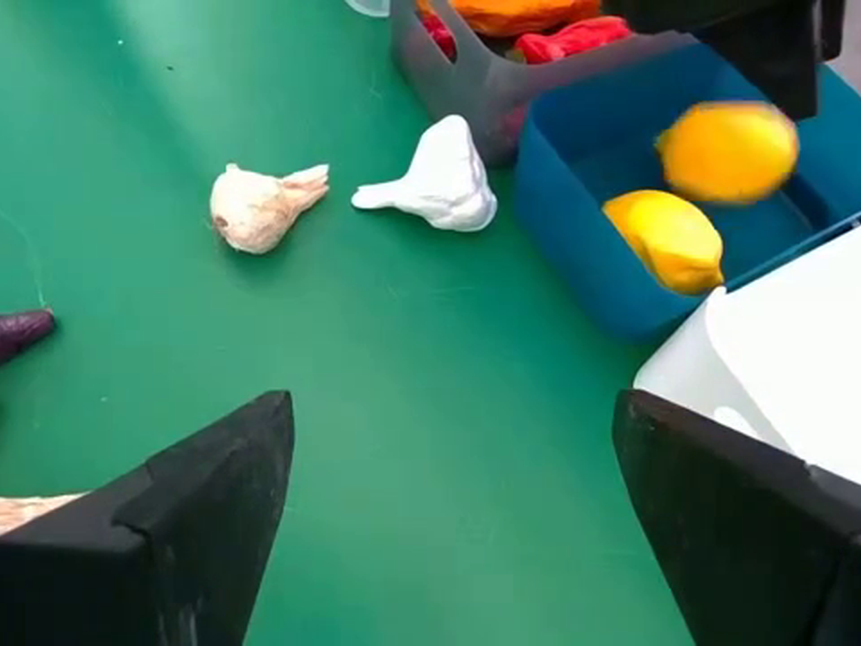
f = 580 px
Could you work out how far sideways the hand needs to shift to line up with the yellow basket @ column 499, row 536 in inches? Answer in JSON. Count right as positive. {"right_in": null}
